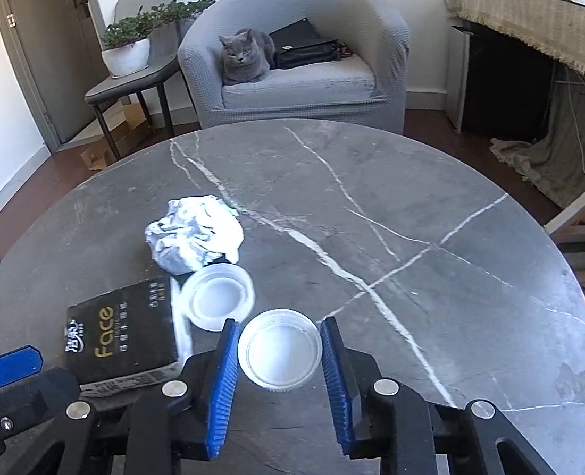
the spot at pixel (x=132, y=134) depth (from camera) (inches):
60
the spot at pixel (x=240, y=460) depth (from camera) (inches):
5
the spot at pixel (x=514, y=225) depth (from camera) (inches):
8
the spot at pixel (x=170, y=68) depth (from camera) (inches):
44
the spot at pixel (x=456, y=47) depth (from camera) (inches):
44
the spot at pixel (x=91, y=83) depth (from camera) (inches):
82
depth to the spot at pixel (x=125, y=272) (inches):
8
